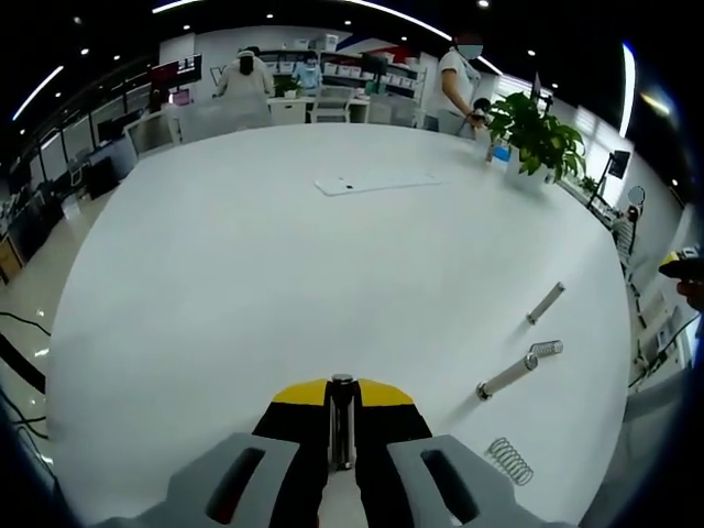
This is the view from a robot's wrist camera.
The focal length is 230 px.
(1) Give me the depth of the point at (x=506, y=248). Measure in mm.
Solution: 296 mm.
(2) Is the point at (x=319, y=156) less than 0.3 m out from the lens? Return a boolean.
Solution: False
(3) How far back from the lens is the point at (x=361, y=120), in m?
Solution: 2.418 m.
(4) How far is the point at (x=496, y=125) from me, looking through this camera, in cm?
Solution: 53.0 cm.
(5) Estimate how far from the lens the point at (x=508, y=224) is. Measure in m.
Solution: 0.356 m.
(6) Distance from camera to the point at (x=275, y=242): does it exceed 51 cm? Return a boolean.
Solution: False
